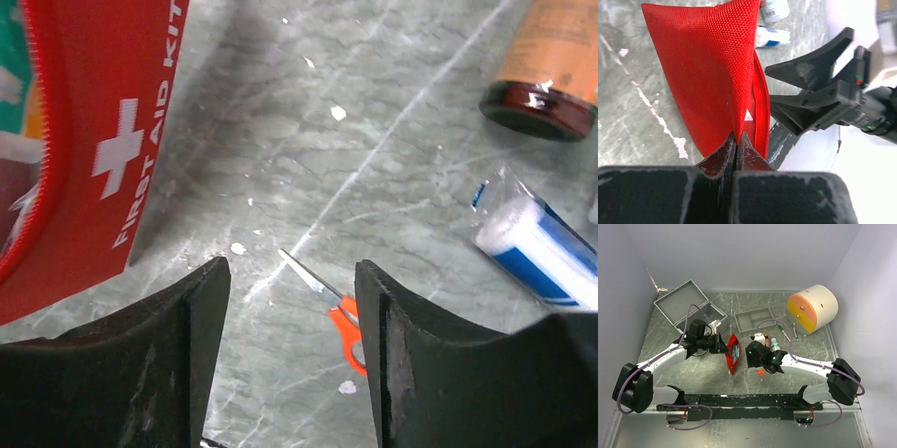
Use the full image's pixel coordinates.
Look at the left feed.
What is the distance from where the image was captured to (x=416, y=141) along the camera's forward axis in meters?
0.19

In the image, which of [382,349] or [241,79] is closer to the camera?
[382,349]

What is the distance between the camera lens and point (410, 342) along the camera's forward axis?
0.231 feet

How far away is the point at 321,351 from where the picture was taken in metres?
0.22

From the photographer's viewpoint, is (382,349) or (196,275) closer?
(382,349)

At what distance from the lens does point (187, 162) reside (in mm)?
210

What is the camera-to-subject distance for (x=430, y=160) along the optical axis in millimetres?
191

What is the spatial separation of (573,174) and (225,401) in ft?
0.78

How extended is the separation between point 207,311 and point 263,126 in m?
0.12

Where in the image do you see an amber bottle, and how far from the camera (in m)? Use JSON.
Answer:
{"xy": [547, 74], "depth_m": 0.139}

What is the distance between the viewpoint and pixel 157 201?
217mm

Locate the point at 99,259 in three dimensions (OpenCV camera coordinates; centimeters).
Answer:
(-9.1, 1.7, 16.0)

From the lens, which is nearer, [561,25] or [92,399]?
[92,399]

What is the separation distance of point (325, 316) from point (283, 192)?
76 mm

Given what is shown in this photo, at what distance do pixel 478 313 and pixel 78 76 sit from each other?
20.7 cm

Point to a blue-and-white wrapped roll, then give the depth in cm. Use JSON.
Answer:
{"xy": [533, 242], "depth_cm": 16.2}

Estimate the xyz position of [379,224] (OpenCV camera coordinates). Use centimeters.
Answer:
(4.0, 0.2, 20.0)

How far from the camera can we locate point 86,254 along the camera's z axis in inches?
5.72

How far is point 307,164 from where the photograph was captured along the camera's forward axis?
20.0 centimetres
